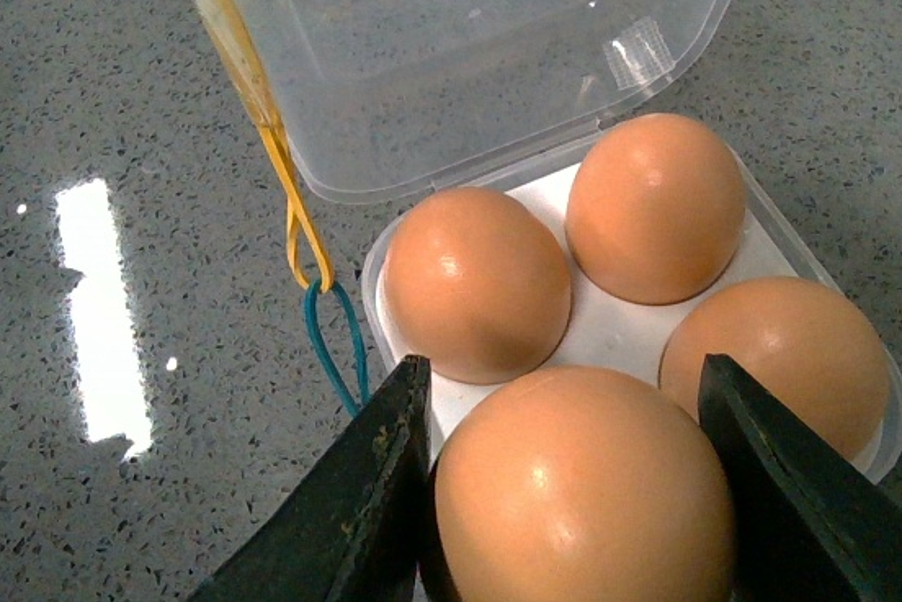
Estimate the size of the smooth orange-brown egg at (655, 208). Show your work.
Actual size ≈ 4.3 cm
Endpoints: (639, 301), (673, 114)
Size in pixels = sqrt((673 - 639)^2 + (301 - 114)^2) = 190 px
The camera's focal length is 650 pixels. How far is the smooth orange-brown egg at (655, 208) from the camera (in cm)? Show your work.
Distance from the camera = focal length * actual size / size in pixels = 650 * 4.3 / 190 = 14.7 cm
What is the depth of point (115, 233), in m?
0.20
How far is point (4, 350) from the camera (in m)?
0.19
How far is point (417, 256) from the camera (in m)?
0.13
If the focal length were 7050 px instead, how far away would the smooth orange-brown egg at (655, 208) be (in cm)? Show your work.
Distance from the camera = focal length * actual size / size in pixels = 7050 * 4.3 / 190 = 159.6 cm
